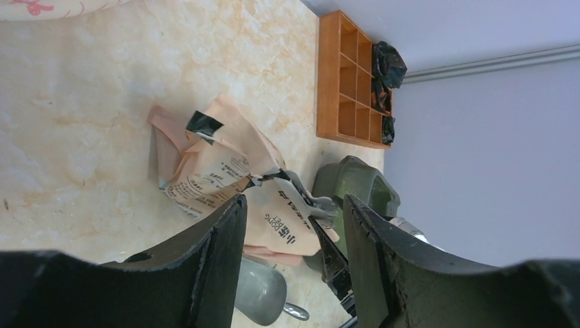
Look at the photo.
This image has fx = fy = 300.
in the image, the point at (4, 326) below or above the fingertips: below
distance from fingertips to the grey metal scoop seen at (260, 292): 34 cm
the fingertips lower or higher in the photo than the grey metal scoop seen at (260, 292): higher
